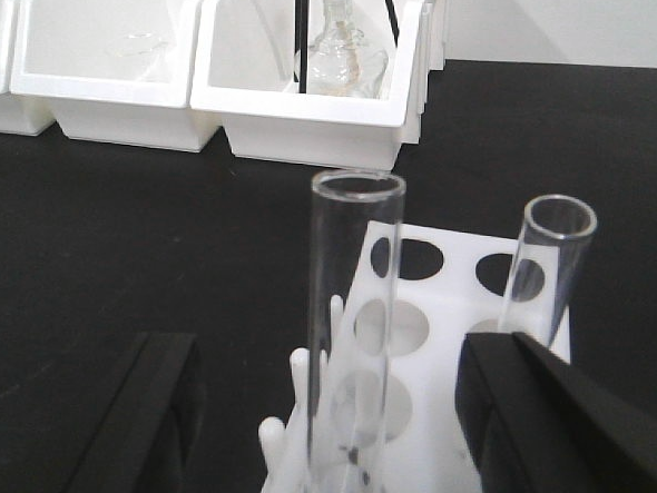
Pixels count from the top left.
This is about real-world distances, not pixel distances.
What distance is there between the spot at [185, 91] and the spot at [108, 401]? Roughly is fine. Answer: 336 mm
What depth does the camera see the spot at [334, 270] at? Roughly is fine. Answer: 109 mm
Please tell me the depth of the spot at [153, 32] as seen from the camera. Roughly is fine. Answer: 560 mm
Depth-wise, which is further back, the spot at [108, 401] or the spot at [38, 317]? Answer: the spot at [38, 317]
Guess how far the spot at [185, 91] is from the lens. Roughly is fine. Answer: 393 mm
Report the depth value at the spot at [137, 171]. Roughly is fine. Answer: 434 mm
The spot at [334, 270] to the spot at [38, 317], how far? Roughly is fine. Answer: 274 mm
